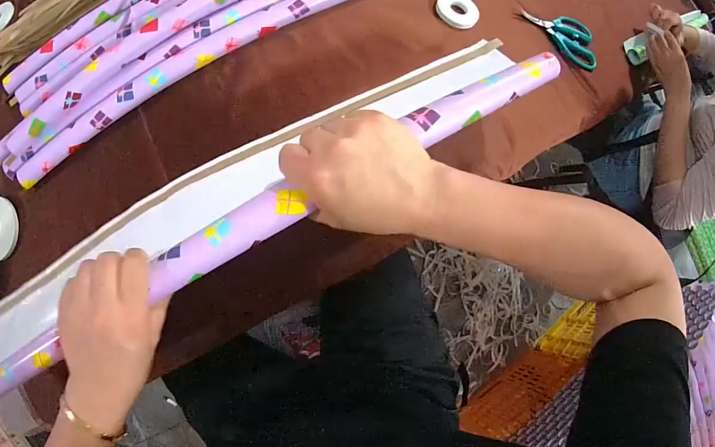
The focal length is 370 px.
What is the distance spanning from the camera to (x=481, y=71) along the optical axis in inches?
14.72

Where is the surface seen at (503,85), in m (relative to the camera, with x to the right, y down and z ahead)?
(0.134, -0.123, 0.300)

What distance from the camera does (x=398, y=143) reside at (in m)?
0.249

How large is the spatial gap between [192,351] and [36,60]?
1.422 ft

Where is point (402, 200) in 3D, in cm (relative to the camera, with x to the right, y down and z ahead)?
(3.0, -1.5, 24.1)

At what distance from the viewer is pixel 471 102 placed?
0.951 ft

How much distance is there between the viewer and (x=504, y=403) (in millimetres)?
977

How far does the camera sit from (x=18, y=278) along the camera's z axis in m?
0.301

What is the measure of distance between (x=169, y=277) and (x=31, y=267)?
261 millimetres

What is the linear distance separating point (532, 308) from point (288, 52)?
119.2cm

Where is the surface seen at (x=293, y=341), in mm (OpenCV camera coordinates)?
(-104, 196, 584)

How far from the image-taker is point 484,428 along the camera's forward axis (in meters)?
0.899

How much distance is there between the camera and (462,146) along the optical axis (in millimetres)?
396

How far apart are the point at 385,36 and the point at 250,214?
0.291 meters

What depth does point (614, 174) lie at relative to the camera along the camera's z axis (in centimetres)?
68.8

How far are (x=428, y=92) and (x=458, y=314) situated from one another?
3.088 feet

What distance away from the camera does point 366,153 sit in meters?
0.234
